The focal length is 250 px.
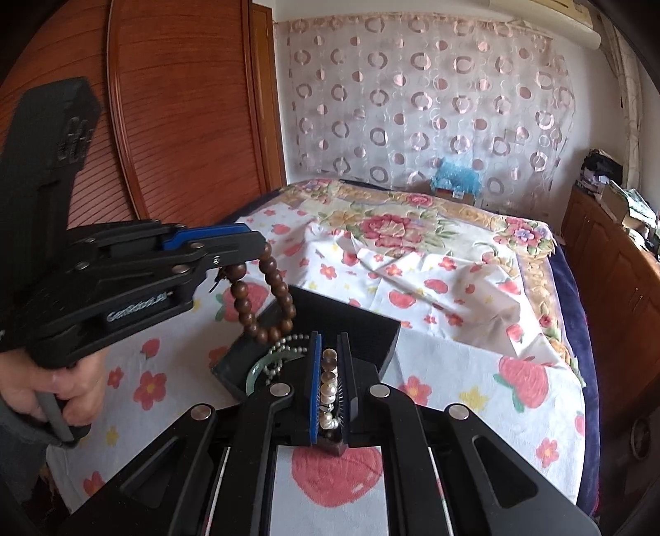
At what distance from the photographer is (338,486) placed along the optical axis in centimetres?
16.0

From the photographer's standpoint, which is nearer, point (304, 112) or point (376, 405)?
point (376, 405)

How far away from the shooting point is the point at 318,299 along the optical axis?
258 mm

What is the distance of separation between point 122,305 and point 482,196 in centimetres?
207.5

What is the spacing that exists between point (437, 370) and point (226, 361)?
0.212 meters

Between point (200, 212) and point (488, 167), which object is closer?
point (200, 212)

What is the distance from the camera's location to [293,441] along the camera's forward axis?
0.215 feet

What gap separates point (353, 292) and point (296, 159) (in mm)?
1857

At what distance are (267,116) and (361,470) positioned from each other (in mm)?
2295

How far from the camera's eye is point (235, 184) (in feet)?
3.670

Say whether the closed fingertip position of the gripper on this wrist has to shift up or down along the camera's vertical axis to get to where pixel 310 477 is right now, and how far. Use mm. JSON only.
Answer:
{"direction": "down", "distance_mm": 134}

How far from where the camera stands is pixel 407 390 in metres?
0.227

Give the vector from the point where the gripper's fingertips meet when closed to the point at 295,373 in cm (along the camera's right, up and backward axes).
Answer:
(-1.3, 0.1, 3.9)

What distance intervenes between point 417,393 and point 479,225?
105.9cm

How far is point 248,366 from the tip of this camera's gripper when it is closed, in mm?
150

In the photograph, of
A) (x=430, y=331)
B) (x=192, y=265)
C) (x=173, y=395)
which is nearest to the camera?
(x=192, y=265)

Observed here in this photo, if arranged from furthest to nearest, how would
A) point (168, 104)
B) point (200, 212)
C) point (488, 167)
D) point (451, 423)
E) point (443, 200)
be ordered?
point (488, 167), point (443, 200), point (200, 212), point (168, 104), point (451, 423)

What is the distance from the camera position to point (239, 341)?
0.731 ft

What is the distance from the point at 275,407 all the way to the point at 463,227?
114.8cm

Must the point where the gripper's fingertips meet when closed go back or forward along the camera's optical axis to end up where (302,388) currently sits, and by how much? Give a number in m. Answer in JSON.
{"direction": "back", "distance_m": 0.047}

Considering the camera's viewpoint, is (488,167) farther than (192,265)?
Yes

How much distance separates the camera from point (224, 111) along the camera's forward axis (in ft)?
2.922

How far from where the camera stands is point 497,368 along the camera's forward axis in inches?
8.97

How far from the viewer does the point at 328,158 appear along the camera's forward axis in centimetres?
201.4

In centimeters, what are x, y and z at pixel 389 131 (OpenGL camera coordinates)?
(46.0, 110.9, -166.1)

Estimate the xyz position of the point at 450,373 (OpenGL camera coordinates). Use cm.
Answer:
(12.9, -10.1, -23.5)

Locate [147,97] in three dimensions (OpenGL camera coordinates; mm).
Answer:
(-636, 633, -539)
